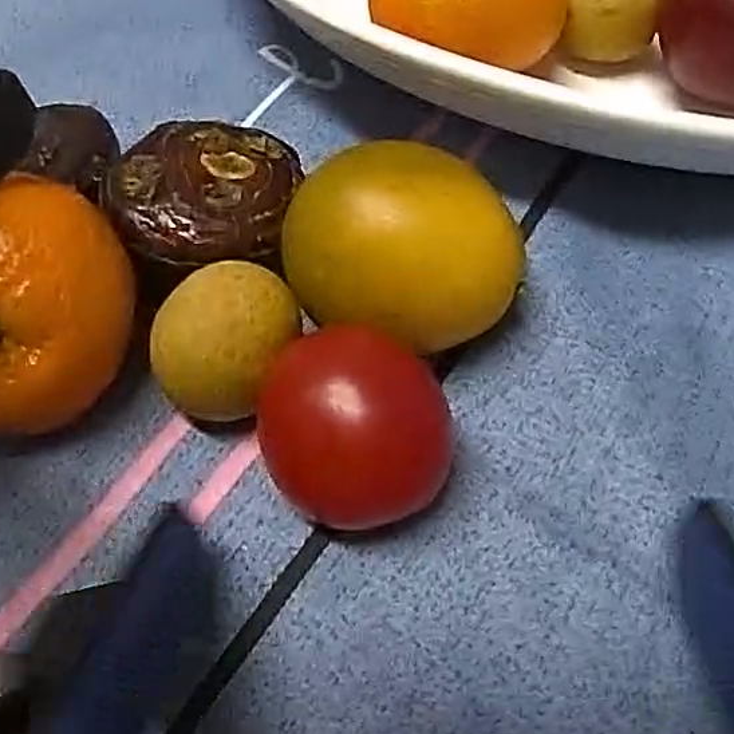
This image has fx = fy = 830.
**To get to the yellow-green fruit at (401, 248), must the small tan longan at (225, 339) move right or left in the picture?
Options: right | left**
right

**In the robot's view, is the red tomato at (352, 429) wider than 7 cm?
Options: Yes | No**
No

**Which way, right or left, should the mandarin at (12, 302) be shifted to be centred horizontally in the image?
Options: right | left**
right

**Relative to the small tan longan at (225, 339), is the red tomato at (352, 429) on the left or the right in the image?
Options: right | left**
right

